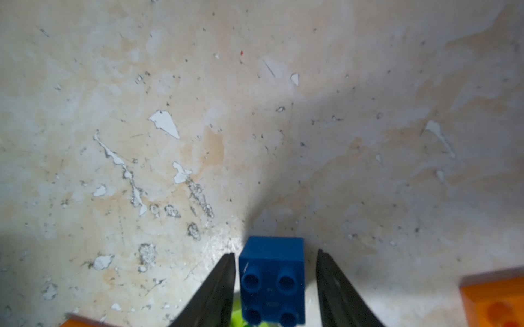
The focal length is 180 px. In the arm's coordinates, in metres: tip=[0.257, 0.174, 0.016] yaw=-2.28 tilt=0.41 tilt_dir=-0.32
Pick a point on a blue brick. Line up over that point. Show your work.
Blue brick: pixel (271, 257)
Going straight down, the gripper lands at: (270, 264)
Error right in the image ≈ 0.002 m
Error up in the image ≈ 0.010 m
Image right, in the arm's axes = (cos(yaw), sin(yaw)) = (cos(-2.28), sin(-2.28)) = (-0.651, -0.759)
Image up, in the arm's axes = (-sin(yaw), cos(yaw)) = (0.759, -0.651)
Move = error right * image right + error up * image up = 0.002 * (-0.651, -0.759) + 0.010 * (0.759, -0.651) = (0.006, -0.008) m
Target = tip + move = (0.257, 0.174) + (0.006, -0.008) = (0.263, 0.166) m
Length of the move = sqrt(0.006^2 + (-0.008)^2) = 0.010 m
Lined up before moving (within 0.02 m)? 0.010 < 0.02, so yes
